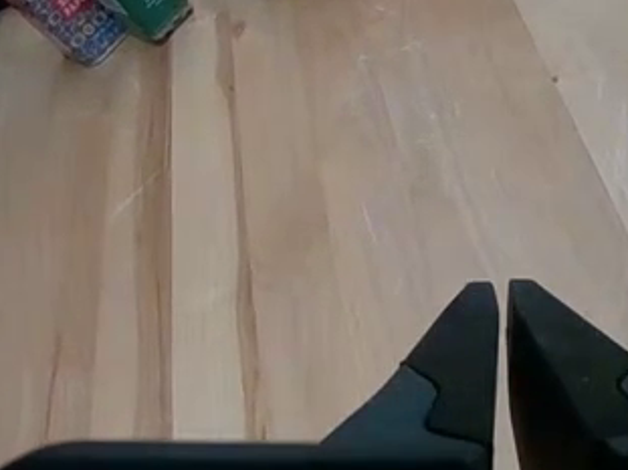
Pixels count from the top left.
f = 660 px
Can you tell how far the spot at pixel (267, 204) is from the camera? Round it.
About 38 cm
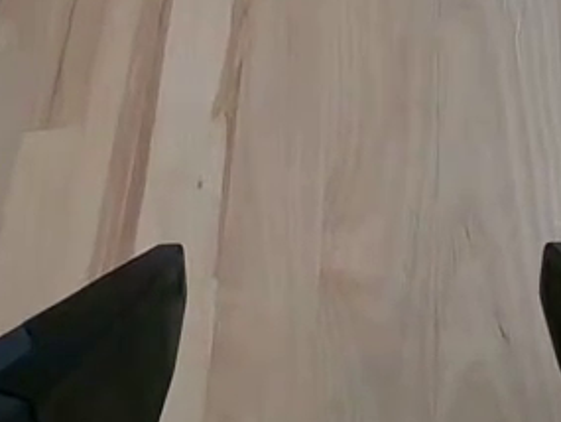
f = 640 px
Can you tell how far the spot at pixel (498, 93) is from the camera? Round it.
About 24 cm
